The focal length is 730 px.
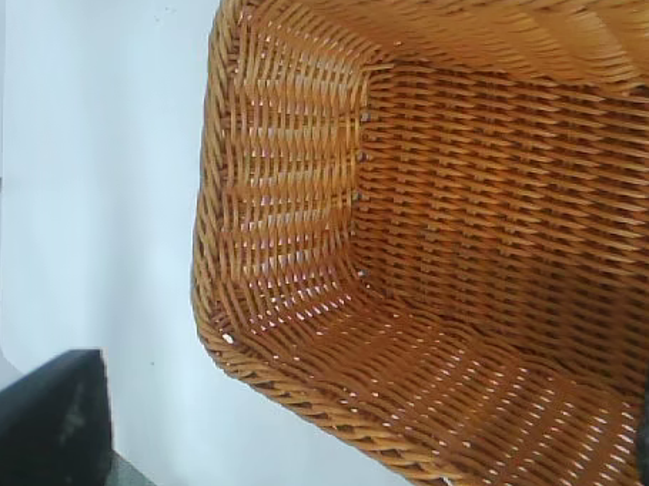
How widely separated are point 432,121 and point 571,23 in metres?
0.12

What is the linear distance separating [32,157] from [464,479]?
19.67 inches

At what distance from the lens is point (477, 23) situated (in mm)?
266

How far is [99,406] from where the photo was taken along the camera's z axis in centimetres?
12.0

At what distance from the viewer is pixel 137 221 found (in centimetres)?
53.3

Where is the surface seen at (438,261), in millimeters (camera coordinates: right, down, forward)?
(55, 9, 352)

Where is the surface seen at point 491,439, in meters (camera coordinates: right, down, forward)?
(0.065, 0.076, 0.284)

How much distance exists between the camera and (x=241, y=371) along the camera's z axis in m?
0.34

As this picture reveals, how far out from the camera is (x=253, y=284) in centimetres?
37.3

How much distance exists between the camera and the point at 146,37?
1.671 feet

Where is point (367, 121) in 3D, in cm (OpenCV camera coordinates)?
(2.2, -6.3, 37.5)

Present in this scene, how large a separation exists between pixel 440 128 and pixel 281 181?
0.08 metres

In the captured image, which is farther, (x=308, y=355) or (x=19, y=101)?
(x=19, y=101)

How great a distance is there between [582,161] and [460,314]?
9.3 cm

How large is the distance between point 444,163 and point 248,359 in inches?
5.11

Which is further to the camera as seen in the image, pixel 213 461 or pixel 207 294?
pixel 213 461

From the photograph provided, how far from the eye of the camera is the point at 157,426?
535mm

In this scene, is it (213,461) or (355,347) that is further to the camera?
(213,461)

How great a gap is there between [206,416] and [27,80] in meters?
0.33

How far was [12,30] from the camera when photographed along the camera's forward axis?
0.64 meters

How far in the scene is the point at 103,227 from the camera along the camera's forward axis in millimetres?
566
